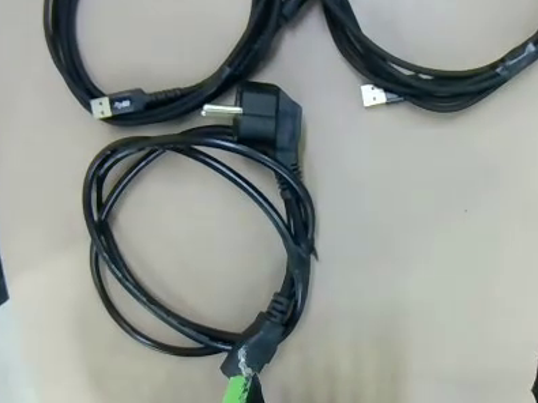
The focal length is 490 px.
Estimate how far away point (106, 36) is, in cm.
27.8
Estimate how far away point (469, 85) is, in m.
0.248
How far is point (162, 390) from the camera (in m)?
0.344
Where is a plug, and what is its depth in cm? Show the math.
Location: (266, 116)
Edge pixels: (249, 145), (282, 90)
Apparent size = √((282 - 249)² + (145 - 90)²) = 64 px
Real size ≈ 3.5 cm
Distance from the camera = focal length × real size / apparent size = 490 × 3.5 / 64 = 26.8 cm
